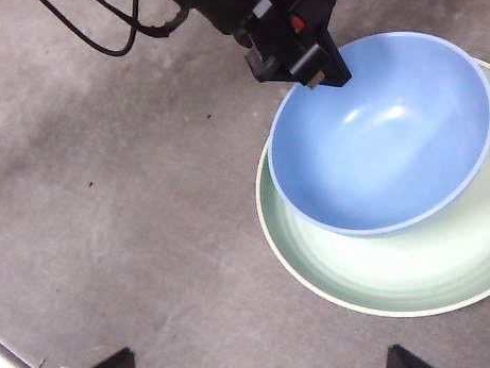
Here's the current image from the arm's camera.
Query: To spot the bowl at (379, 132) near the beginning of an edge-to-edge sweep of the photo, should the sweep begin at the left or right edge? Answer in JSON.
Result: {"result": "right"}
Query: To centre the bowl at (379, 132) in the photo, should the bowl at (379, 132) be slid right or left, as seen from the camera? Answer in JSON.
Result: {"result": "left"}
